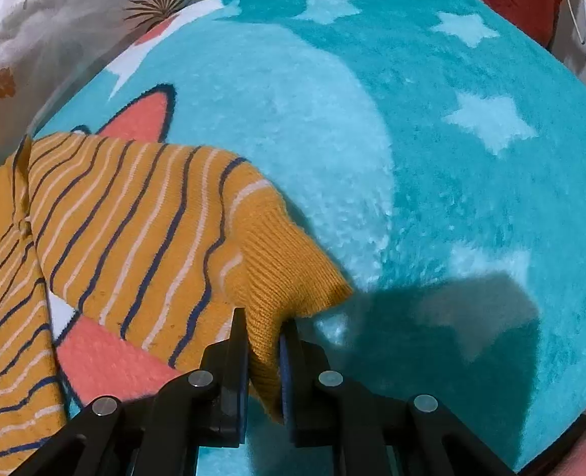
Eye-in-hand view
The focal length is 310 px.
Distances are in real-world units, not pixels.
| the spot at (x=47, y=220) to the spot at (x=327, y=79) straight line | 23.8 centimetres. |
| closer one (the spot at (x=47, y=220), the spot at (x=472, y=165)) | The spot at (x=472, y=165). |
| camera-to-spot at (x=184, y=51) distance | 23.2 centimetres. |
| closer one (the spot at (x=397, y=374), the spot at (x=17, y=248)) | The spot at (x=397, y=374). |
| the spot at (x=327, y=79) depth estimate | 17.3 centimetres. |
| depth at the spot at (x=307, y=384) | 7.5 centimetres. |
